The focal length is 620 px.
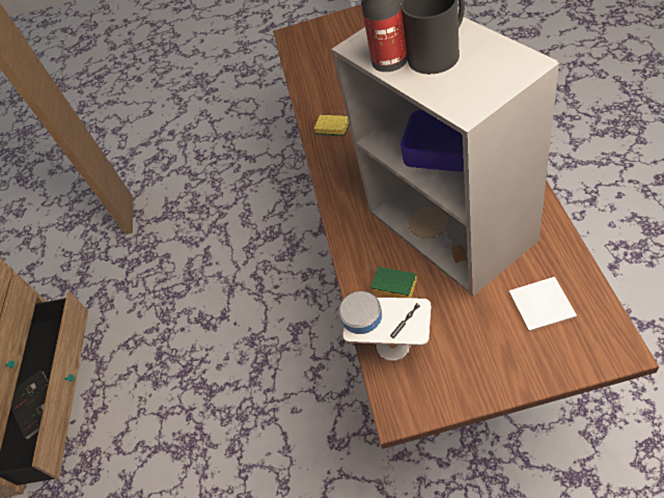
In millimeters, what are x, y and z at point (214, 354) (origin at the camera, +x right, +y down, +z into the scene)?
(-433, 387, 2262)

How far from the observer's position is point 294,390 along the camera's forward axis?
211.1cm

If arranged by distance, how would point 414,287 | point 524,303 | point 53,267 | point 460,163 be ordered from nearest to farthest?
point 460,163, point 524,303, point 414,287, point 53,267

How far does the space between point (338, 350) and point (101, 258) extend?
1.18 metres

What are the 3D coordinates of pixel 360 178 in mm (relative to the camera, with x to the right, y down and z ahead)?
(76, -187, 1640)

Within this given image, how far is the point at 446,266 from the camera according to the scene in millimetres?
1409

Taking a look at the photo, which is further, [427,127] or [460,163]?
[427,127]

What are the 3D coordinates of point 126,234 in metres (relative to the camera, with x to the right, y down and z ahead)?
(-0.911, -0.062, 2.720)

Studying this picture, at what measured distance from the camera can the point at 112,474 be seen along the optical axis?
206.0 centimetres

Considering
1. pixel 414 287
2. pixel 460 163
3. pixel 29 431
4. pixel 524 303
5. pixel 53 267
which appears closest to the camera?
pixel 460 163

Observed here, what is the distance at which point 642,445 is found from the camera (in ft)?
5.86

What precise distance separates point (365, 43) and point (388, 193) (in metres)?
0.46

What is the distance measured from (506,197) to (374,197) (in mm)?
405

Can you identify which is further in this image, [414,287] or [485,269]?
[414,287]

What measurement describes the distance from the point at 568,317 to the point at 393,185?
0.52 metres

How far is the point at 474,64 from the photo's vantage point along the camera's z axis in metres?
1.07

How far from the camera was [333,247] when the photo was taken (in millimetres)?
1521

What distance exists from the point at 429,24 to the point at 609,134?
1.80 m

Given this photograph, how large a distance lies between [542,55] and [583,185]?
1475 millimetres

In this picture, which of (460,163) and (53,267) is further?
(53,267)

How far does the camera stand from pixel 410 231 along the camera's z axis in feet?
4.88

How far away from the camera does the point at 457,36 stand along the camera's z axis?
3.425 feet

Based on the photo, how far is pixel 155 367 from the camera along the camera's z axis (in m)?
2.28
